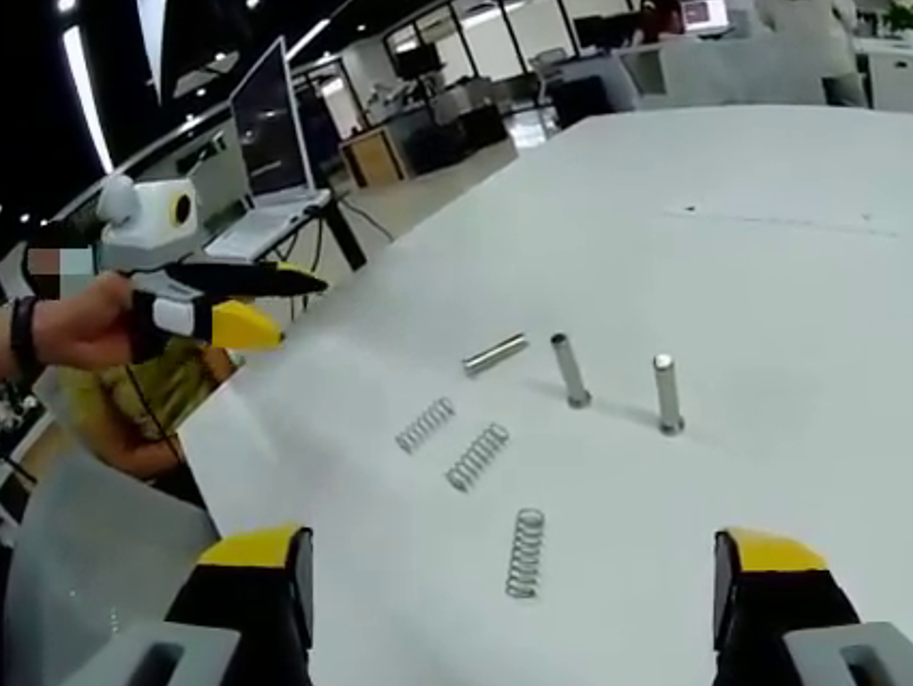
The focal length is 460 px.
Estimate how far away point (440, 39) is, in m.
4.99
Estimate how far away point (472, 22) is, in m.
4.86
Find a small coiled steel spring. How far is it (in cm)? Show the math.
Location: (440, 410)
Edges: (401, 445), (452, 402)
Apparent size = √((452 - 401)² + (445 - 402)²) = 67 px
Real size ≈ 5.5 cm
Depth = focal length · real size / apparent size = 460 · 5.5 / 67 = 37.8 cm
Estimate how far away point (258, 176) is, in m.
0.70
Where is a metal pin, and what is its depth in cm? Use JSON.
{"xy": [579, 395], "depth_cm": 31.7}
